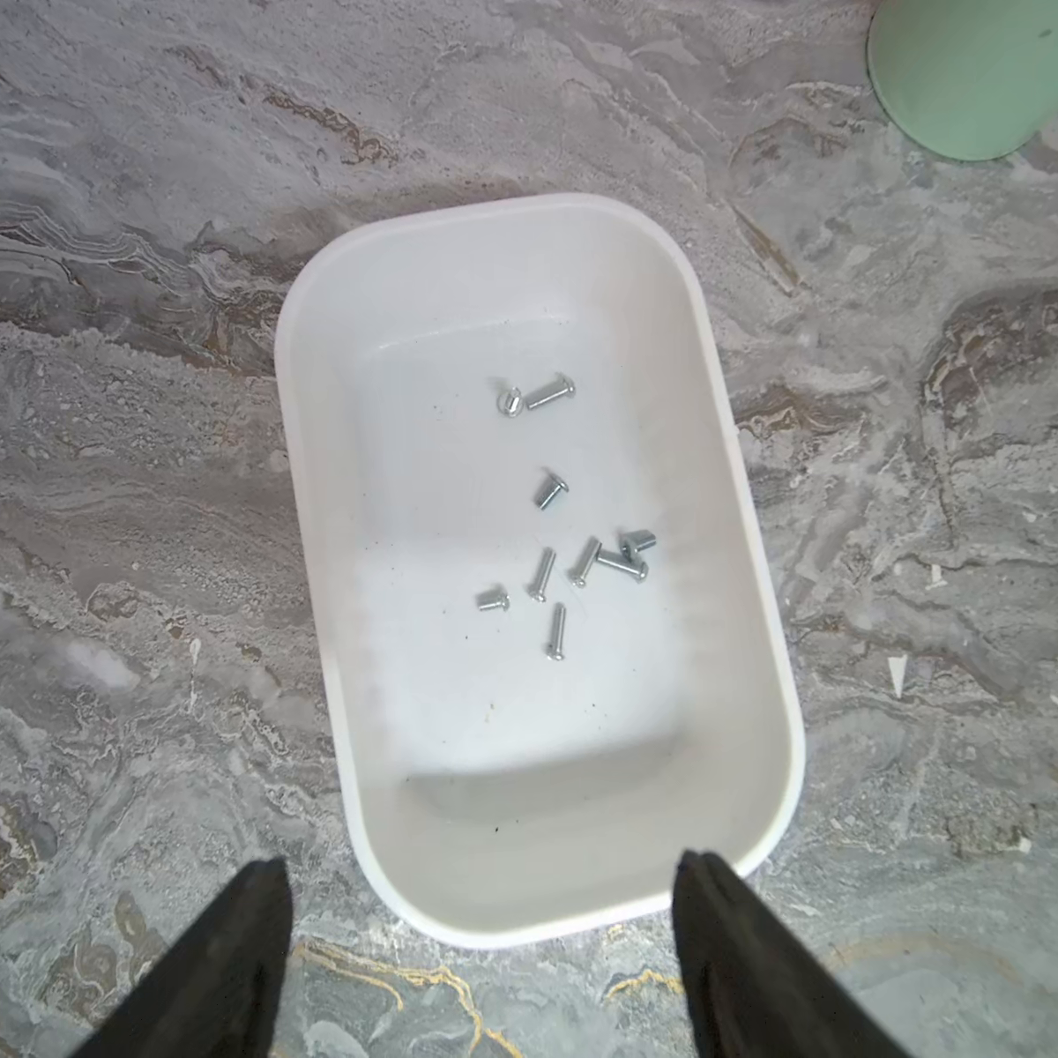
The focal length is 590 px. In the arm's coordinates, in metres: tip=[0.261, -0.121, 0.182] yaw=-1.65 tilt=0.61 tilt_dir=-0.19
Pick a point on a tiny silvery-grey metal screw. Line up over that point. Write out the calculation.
Tiny silvery-grey metal screw: pixel (546, 394)
Where the gripper would land: (453, 719)
Gap right in the picture ≈ 0.043 m
Gap up in the picture ≈ 0.138 m
Picture right, in the arm's axes = (cos(yaw), sin(yaw)) = (cos(-1.65), sin(-1.65)) = (-0.079, -0.997)
Picture up, in the arm's axes = (-sin(yaw), cos(yaw)) = (0.997, -0.079)
Move = gap right × picture right + gap up × picture up = 0.043 × (-0.079, -0.997) + 0.138 × (0.997, -0.079) = (0.134, -0.054) m
Goal = tip + move = (0.261, -0.121) + (0.134, -0.054) = (0.395, -0.175) m
Distance to move = √(0.134² + (-0.054)²) = 0.144 m
Lined up before the move (within 0.02 m)? 0.144 ≥ 0.02, so no
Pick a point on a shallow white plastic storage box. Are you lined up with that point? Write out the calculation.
Shallow white plastic storage box: pixel (534, 777)
Where the gripper would land: (453, 719)
Gap right in the picture ≈ 0.036 m
Gap up in the picture ≈ -0.023 m
Picture right, in the arm's axes = (cos(yaw), sin(yaw)) = (cos(-1.65), sin(-1.65)) = (-0.079, -0.997)
Picture up, in the arm's axes = (-sin(yaw), cos(yaw)) = (0.997, -0.079)
Move = gap right × picture right + gap up × picture up = 0.036 × (-0.079, -0.997) + (-0.023) × (0.997, -0.079) = (-0.026, -0.034) m
Goal = tip + move = (0.261, -0.121) + (-0.026, -0.034) = (0.235, -0.155) m
Distance to move = √((-0.026)² + (-0.034)²) = 0.043 m
Lined up (within 0.02 m)? 0.043 ≥ 0.02, so no
